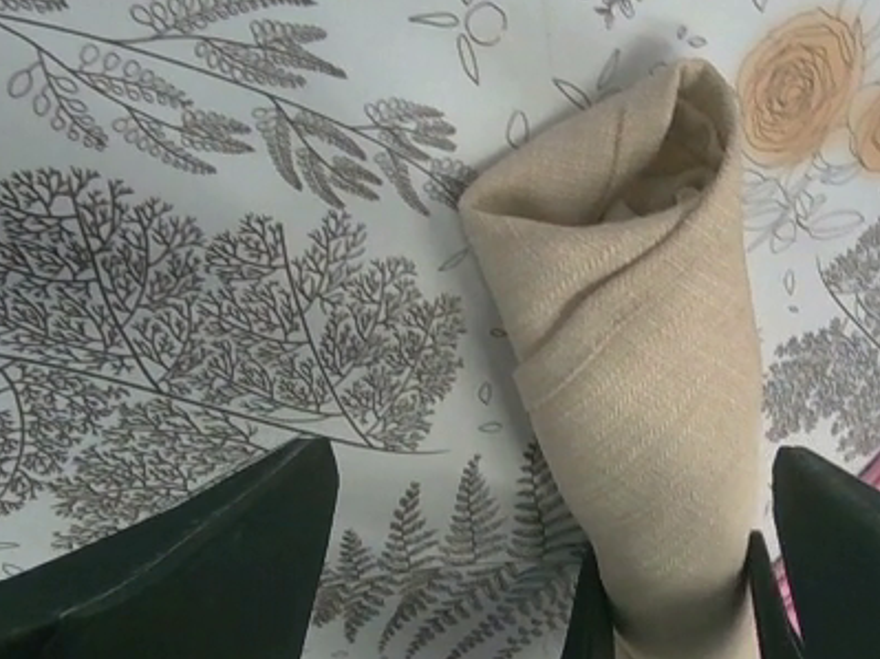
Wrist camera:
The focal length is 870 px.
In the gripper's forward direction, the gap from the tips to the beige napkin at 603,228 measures 0.052 m.
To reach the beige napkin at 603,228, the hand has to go right.
